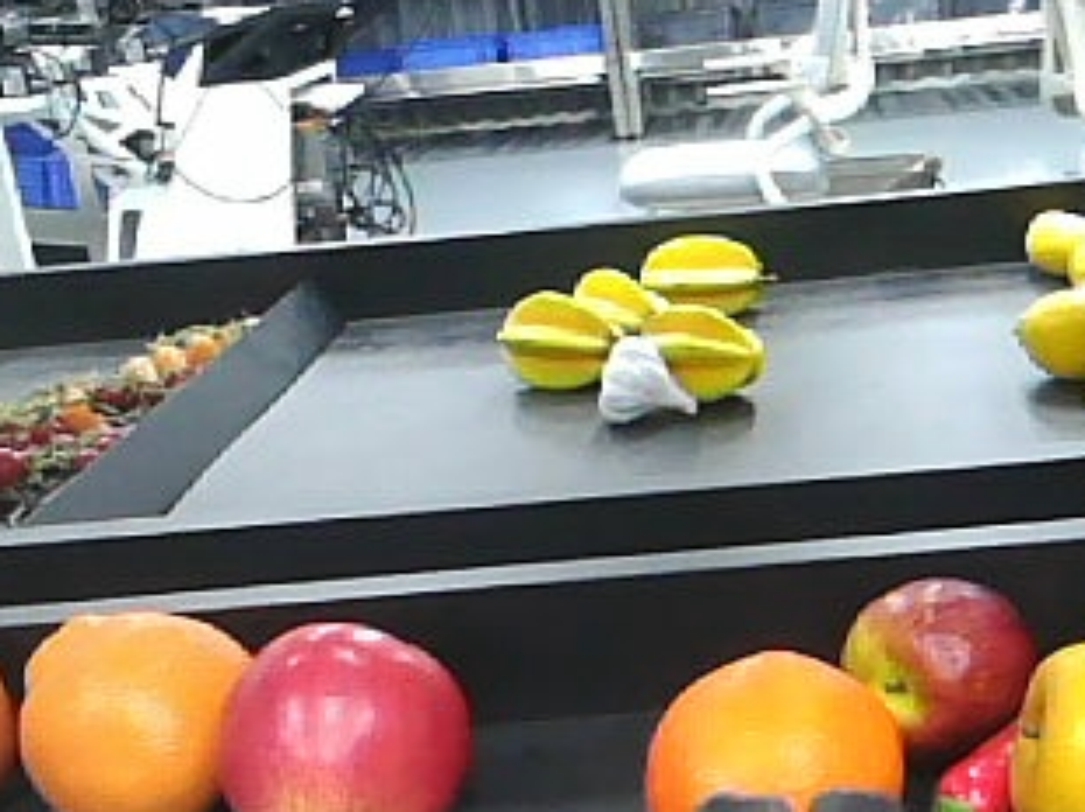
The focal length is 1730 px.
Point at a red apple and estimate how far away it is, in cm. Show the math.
Position in the image: (348, 750)
Edges: (222, 747), (470, 747)
Apparent size = 470 − 222 = 248 px
Physical size ≈ 9.4 cm
Distance = focal length × physical size / apparent size = 1730 × 9.4 / 248 = 65.6 cm
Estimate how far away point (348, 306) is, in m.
1.586
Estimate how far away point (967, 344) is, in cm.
133.0
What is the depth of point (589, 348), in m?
1.293
